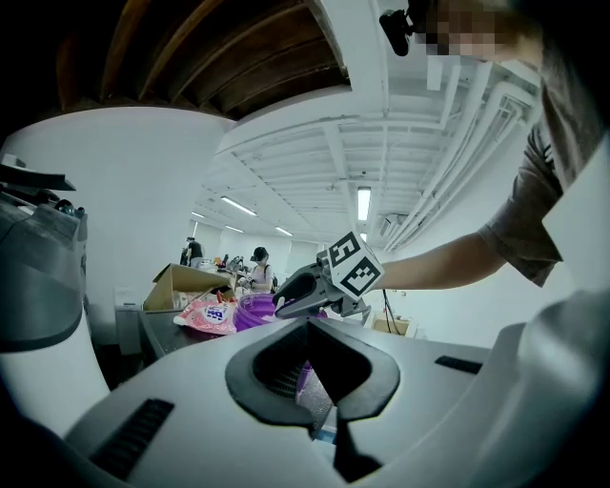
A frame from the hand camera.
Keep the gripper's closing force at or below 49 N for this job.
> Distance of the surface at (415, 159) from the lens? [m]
approx. 1.42 m
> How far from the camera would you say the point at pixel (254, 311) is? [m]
approx. 0.29 m
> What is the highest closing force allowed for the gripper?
49 N
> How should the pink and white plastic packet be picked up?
Gently, without squeezing or tearing it
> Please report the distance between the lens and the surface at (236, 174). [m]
approx. 2.56 m
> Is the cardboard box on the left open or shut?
The cardboard box is open.
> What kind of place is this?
An indoor workroom with white walls
